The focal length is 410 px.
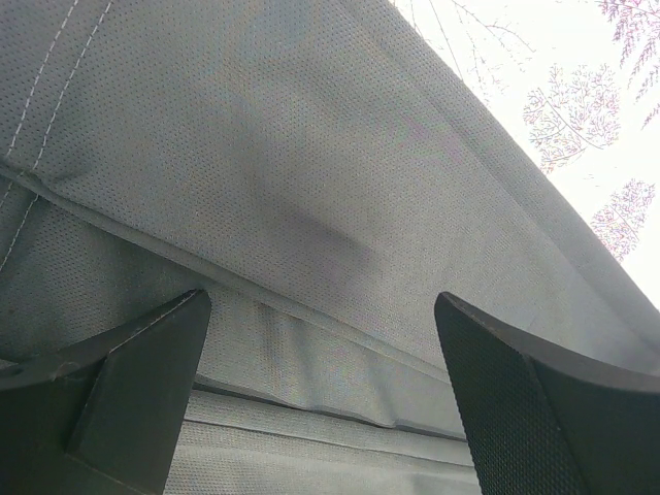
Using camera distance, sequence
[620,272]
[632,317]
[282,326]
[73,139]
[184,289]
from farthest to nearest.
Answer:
[632,317]
[620,272]
[282,326]
[184,289]
[73,139]

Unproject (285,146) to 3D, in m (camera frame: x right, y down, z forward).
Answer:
(-0.013, -0.037, 0.145)

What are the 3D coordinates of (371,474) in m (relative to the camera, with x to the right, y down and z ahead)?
(0.029, 0.128, 0.230)

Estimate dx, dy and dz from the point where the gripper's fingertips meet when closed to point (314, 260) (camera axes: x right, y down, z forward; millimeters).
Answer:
(-2, -14, 16)

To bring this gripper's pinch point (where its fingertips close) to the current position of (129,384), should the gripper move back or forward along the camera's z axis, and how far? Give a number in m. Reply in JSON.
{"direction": "back", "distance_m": 0.057}

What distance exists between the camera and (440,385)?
227 millimetres

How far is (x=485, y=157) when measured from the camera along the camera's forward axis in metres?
0.18

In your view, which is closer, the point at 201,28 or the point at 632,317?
the point at 201,28

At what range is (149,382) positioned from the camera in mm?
102

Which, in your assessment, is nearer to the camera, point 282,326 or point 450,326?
point 450,326

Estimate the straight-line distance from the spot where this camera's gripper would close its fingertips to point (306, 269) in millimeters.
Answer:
20

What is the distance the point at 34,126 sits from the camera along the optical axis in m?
0.11

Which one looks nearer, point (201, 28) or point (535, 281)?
point (201, 28)

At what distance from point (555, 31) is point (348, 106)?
0.10 metres

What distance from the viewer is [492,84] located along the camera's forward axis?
0.17 metres

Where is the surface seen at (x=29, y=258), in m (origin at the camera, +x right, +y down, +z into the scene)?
(-0.091, 0.002, 0.125)

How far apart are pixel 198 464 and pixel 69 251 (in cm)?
11.0

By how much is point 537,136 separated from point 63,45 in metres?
0.19

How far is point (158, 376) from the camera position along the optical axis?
108mm

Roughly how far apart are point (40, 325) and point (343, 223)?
0.11 m

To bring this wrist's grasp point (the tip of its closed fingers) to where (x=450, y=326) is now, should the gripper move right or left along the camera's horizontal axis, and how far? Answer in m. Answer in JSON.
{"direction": "right", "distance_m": 0.043}

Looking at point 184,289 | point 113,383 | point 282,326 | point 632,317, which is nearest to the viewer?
point 113,383

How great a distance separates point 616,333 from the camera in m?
0.29

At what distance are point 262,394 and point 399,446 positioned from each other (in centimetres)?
10.0

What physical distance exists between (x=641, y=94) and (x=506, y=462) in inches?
8.60

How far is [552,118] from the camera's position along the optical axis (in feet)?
0.63

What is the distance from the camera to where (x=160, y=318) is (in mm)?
112
